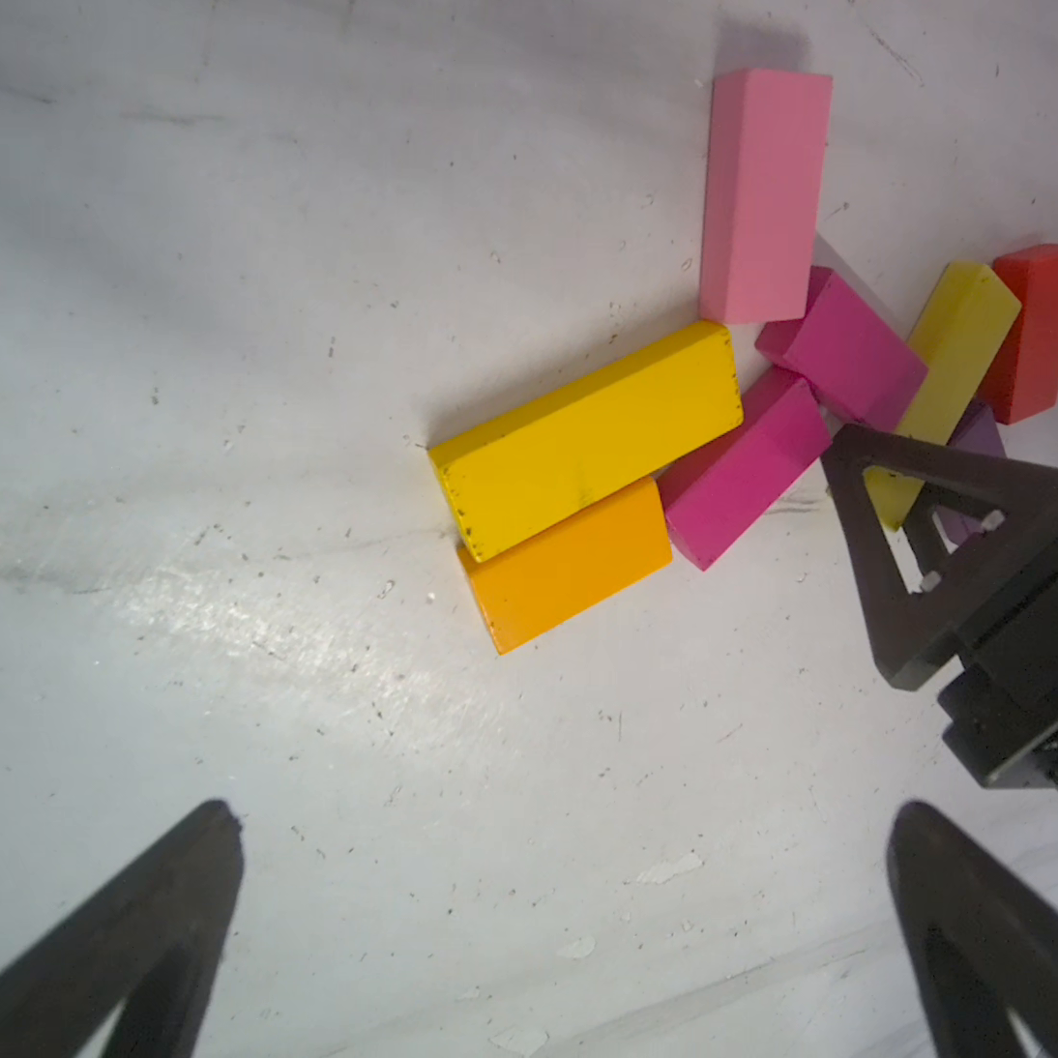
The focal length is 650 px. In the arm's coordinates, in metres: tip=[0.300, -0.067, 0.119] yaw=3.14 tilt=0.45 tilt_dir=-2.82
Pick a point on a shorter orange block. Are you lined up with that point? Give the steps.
Shorter orange block: at (564, 566)
Where the gripper would land: (421, 551)
Gap right in the picture ≈ 0.037 m
Gap up in the picture ≈ -0.005 m
Picture right, in the arm's axes = (cos(yaw), sin(yaw)) = (cos(3.14), sin(3.14)) = (-1.000, 0.002)
Picture up, in the arm's axes = (-sin(yaw), cos(yaw)) = (-0.002, -1.000)
Move = gap right × picture right + gap up × picture up = 0.037 × (-1.000, 0.002) + (-0.005) × (-0.002, -1.000) = (-0.037, 0.005) m
Target = tip + move = (0.300, -0.067) + (-0.037, 0.005) = (0.263, -0.062) m
Distance to move = √((-0.037)² + 0.005²) = 0.037 m
Lined up (within 0.02 m)? 0.037 ≥ 0.02, so no
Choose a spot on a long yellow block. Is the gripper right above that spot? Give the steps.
Long yellow block: at (584, 440)
Where the gripper would land: (421, 551)
Gap right in the picture ≈ 0.043 m
Gap up in the picture ≈ 0.029 m
Picture right, in the arm's axes = (cos(yaw), sin(yaw)) = (cos(3.14), sin(3.14)) = (-1.000, 0.002)
Picture up, in the arm's axes = (-sin(yaw), cos(yaw)) = (-0.002, -1.000)
Move = gap right × picture right + gap up × picture up = 0.043 × (-1.000, 0.002) + 0.029 × (-0.002, -1.000) = (-0.043, -0.029) m
Target = tip + move = (0.300, -0.067) + (-0.043, -0.029) = (0.257, -0.096) m
Distance to move = √((-0.043)² + (-0.029)²) = 0.052 m
Lined up (within 0.02 m)? 0.052 ≥ 0.02, so no
